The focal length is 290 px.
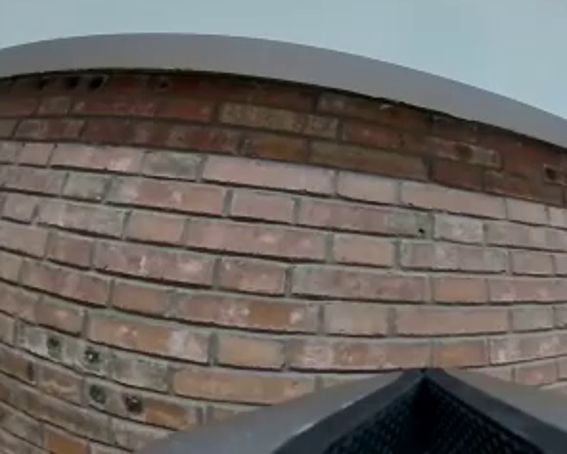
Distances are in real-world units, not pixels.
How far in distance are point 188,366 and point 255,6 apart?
0.60 m

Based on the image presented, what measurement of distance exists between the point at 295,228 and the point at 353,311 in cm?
16.8

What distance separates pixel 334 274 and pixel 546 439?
1.467 ft

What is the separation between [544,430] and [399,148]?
0.55m

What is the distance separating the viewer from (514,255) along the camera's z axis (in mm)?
442

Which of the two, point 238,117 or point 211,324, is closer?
point 211,324

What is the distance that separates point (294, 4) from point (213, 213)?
0.39 metres

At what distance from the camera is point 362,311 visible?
18.17 inches

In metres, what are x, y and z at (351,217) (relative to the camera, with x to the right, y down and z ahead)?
(0.116, -0.017, 0.501)

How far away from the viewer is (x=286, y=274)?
0.49 m

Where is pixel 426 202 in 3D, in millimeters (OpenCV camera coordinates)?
(260, -47, 491)

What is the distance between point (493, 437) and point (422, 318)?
44.4cm

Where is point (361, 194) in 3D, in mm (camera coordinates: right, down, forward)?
(135, -59, 509)

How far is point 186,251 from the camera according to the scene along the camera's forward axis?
52.0 cm

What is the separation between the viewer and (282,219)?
0.51 meters

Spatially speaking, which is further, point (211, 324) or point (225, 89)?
point (225, 89)

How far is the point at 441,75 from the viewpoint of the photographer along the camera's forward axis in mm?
397

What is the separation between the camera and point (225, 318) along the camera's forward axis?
0.49 m

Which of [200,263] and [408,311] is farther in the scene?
[200,263]

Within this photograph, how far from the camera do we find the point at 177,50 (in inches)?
19.74

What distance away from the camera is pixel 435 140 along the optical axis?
51.8 centimetres
